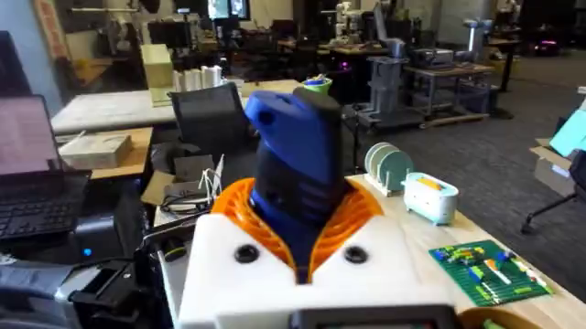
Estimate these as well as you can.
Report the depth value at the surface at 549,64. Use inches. 204.3 in
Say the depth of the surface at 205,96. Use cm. 210.0 cm
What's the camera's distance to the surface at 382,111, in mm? 4113 mm
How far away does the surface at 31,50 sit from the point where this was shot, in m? 2.494 m
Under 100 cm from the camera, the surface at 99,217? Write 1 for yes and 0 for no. 0
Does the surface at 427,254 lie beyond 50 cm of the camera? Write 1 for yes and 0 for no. 1
